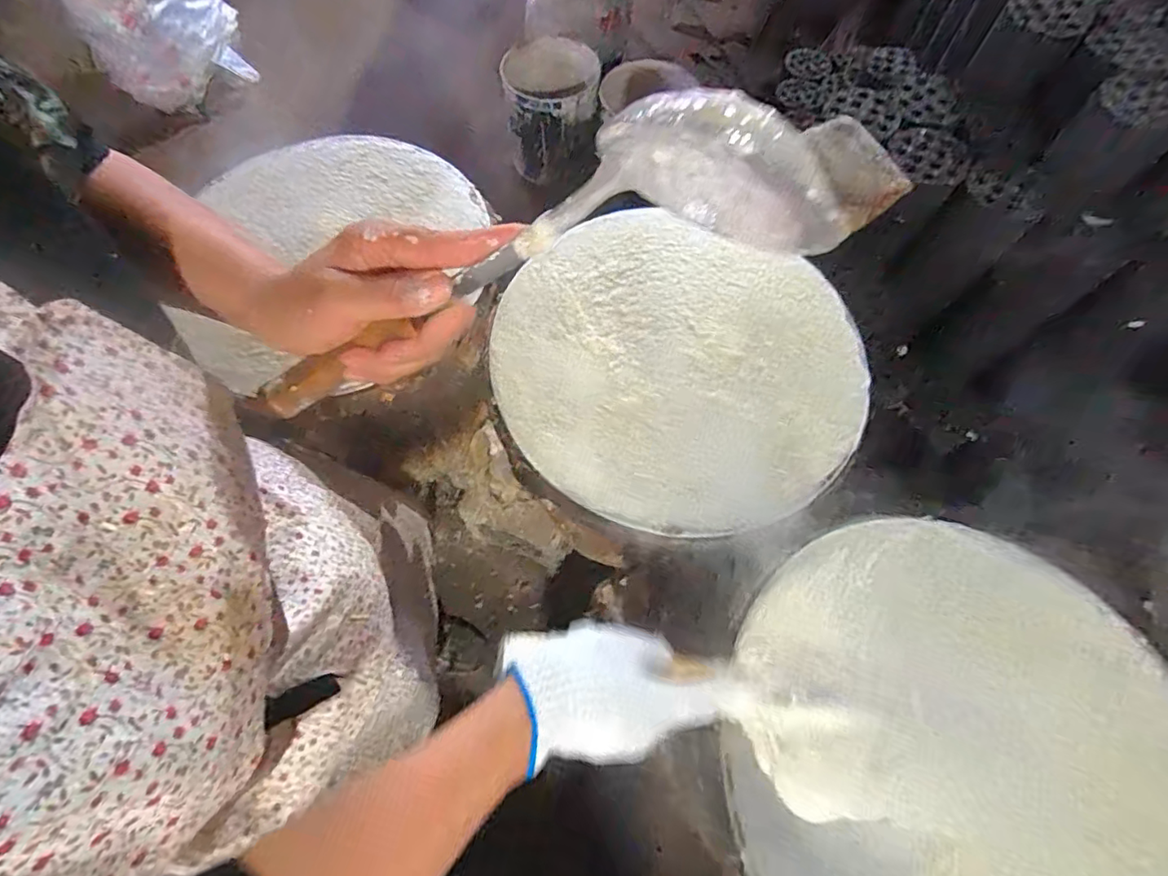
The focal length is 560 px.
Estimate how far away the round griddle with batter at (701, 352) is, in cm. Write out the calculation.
Opposite edges: (489, 372), (871, 374)
True span: about 40.3 cm
Span in the image = sqrt((871 - 489)^2 + (374 - 372)^2) = 382 px
Distance = focal length * true span / span in the image = 560 * 40.3 / 382 = 59.1 cm
